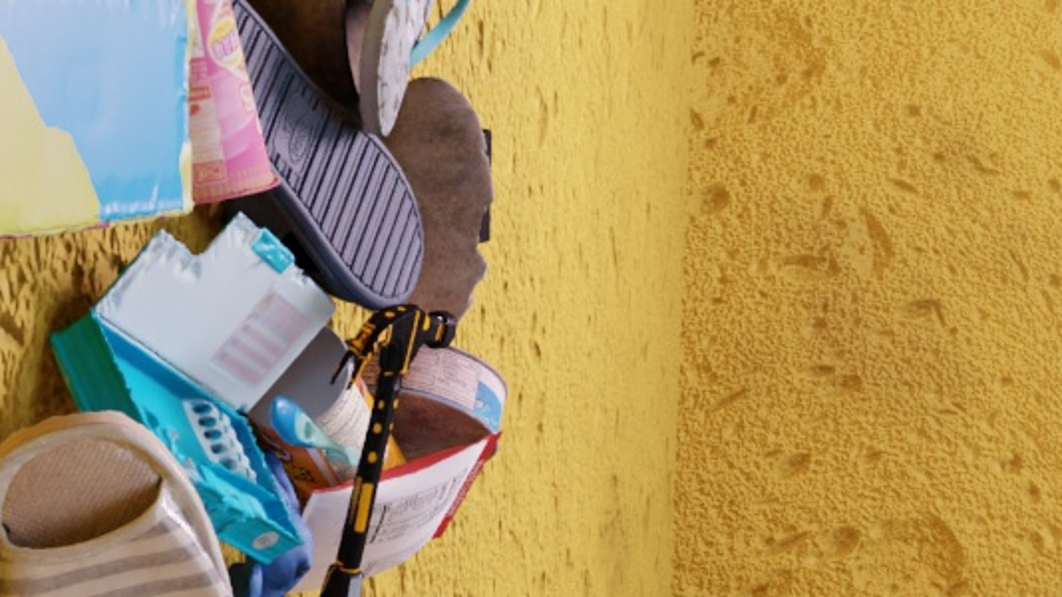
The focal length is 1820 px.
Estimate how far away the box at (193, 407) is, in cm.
98.7
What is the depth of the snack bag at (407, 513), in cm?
118.6
